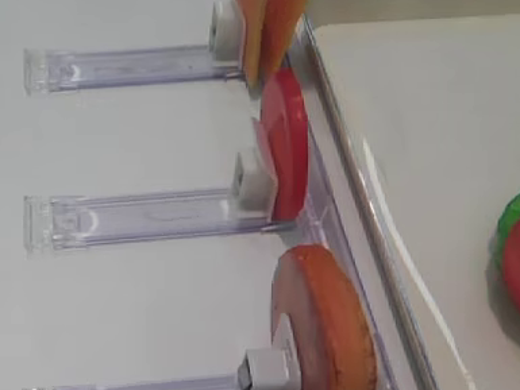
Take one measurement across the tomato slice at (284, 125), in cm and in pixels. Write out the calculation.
Physical size ≈ 8.3 cm
Edges: (284, 66), (284, 220)
Size in the image = 220 - 66 = 154 px
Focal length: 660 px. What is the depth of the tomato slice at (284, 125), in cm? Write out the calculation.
Distance = focal length · physical size / size in the image = 660 · 8.3 / 154 = 35.6 cm
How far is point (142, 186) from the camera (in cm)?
41.4
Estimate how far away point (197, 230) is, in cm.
39.5
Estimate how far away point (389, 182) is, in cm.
41.4
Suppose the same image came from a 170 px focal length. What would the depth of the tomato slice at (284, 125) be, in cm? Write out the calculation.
Distance = focal length · physical size / size in the image = 170 · 8.3 / 154 = 9.2 cm
